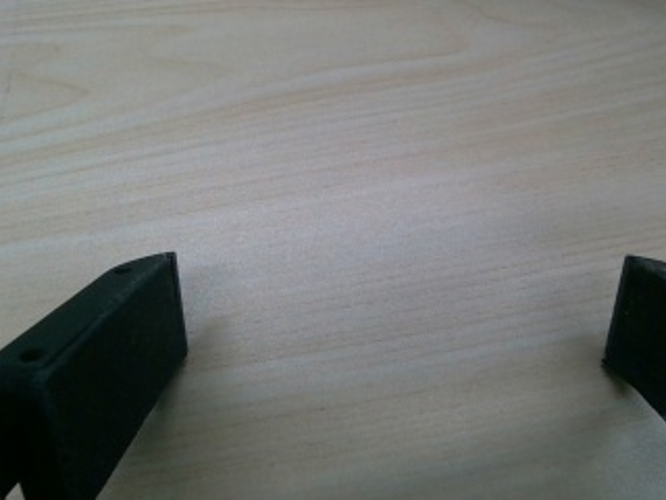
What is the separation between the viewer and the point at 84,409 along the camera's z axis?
62 millimetres

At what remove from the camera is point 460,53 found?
0.14m

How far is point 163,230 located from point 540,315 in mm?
94

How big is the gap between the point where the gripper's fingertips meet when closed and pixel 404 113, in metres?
0.05

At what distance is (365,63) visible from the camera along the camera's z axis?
5.48 inches

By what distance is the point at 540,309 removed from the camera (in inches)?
4.00

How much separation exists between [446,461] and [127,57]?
0.15 meters

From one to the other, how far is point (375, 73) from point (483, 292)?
0.07m

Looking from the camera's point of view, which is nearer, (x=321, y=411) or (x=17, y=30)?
(x=321, y=411)

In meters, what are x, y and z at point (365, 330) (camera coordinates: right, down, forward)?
(0.007, 0.018, 0.102)

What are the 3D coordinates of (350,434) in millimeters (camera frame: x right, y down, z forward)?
(4, 38, 92)

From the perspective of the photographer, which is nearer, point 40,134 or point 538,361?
point 538,361

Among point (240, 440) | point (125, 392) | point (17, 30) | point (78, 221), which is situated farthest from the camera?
point (17, 30)

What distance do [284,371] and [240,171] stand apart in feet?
0.18

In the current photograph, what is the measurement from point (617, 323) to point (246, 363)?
76mm

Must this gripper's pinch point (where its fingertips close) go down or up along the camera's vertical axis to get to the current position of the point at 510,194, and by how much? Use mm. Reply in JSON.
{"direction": "up", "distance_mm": 22}

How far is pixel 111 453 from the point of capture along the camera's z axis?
68 millimetres

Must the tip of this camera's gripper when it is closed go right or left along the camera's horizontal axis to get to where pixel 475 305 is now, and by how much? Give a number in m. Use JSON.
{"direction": "right", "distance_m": 0.018}

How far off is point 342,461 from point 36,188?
0.348 ft

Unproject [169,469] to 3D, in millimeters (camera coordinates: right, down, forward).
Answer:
(-33, 44, 92)

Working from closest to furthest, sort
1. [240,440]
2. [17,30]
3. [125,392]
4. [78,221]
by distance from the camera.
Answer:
1. [125,392]
2. [240,440]
3. [78,221]
4. [17,30]

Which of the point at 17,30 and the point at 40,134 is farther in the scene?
the point at 17,30

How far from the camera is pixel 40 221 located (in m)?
0.12

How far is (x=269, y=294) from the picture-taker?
107 millimetres

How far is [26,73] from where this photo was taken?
14.5 cm

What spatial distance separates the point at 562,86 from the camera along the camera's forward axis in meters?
0.13

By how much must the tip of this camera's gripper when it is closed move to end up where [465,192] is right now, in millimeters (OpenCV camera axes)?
(19, -22, 4)
